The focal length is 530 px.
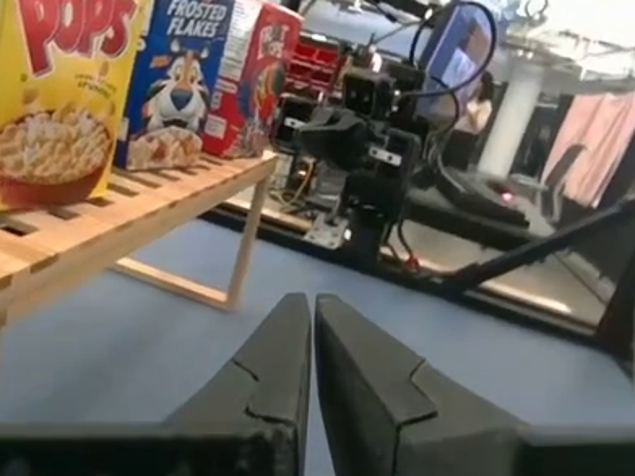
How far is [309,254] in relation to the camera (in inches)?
30.61

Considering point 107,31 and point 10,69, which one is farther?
point 107,31

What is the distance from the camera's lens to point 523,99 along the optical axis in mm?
5078

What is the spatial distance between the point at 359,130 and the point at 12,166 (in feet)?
1.479

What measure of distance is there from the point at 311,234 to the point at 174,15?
1.756 feet

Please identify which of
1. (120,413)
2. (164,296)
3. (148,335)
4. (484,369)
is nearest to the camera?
(120,413)

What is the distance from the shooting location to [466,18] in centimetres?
106.0

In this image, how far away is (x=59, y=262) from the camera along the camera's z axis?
17.3 cm

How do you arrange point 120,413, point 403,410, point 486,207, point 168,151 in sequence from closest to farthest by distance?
point 403,410, point 168,151, point 120,413, point 486,207

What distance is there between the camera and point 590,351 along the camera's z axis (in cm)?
74.5

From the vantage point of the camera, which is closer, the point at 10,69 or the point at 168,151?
the point at 10,69

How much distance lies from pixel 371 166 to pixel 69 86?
1.477 ft

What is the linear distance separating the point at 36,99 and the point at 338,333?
0.494ft

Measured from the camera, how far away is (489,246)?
1.180m

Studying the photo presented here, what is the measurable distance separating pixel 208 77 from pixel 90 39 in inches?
5.34

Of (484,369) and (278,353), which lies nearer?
(278,353)

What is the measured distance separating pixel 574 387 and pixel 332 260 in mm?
336

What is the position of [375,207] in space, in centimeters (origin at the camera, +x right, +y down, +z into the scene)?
(8.0, -4.4, 75.1)

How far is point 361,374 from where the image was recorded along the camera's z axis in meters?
0.072

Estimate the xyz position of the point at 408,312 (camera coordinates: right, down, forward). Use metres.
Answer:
(0.112, 0.094, 0.682)

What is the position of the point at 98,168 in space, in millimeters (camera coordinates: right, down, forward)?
(-96, -31, 221)

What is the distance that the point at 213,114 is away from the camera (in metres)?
0.392

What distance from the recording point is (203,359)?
1.448 feet
